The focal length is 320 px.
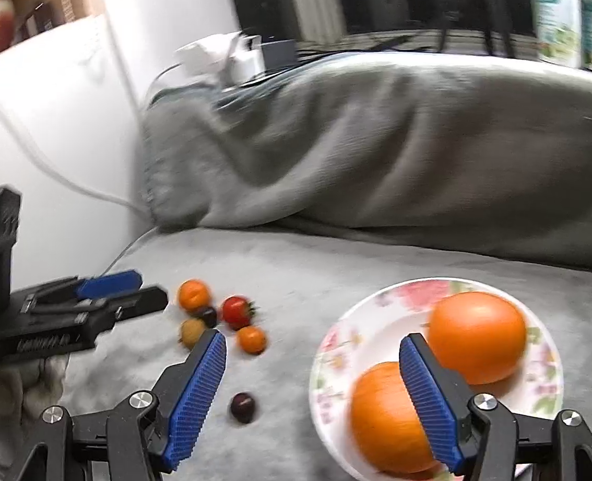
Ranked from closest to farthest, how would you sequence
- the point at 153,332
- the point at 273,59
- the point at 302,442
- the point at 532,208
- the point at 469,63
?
the point at 302,442, the point at 469,63, the point at 532,208, the point at 153,332, the point at 273,59

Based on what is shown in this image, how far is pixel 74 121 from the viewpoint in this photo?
0.38 metres

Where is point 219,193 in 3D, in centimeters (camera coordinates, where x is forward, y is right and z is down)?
(43.3, -10.6, -6.5)

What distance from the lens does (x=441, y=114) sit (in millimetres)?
239

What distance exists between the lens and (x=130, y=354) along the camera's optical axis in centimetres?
30.1

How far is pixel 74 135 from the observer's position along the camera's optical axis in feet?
1.26

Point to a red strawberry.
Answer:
[237, 310]

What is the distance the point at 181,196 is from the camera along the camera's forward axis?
1.499 feet

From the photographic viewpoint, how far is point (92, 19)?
34.4 cm

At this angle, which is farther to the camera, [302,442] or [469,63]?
[469,63]

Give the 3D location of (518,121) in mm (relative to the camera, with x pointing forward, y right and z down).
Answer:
(211, 186, -104)

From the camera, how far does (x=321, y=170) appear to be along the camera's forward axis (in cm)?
33.0

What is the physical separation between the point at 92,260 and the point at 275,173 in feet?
1.07

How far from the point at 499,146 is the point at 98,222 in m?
0.54

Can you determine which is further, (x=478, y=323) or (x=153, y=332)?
(x=153, y=332)

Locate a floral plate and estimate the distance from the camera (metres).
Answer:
(339, 359), 0.225 metres

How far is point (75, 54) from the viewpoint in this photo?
0.34 meters

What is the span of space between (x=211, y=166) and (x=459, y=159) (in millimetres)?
318

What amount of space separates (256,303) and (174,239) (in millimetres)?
216
